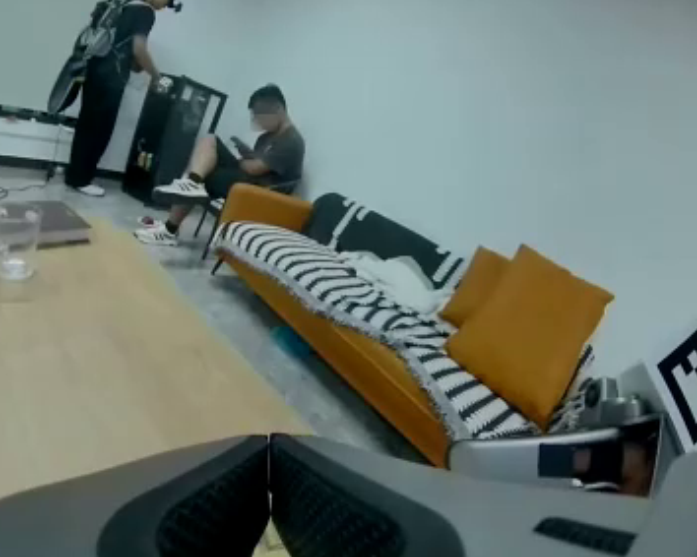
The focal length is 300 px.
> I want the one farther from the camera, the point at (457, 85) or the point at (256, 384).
The point at (457, 85).
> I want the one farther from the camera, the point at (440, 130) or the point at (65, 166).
The point at (65, 166).
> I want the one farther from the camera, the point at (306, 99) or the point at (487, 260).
The point at (306, 99).
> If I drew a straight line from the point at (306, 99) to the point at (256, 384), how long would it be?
220 cm.
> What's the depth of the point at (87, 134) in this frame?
152 cm.
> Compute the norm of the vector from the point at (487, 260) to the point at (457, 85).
96 cm.
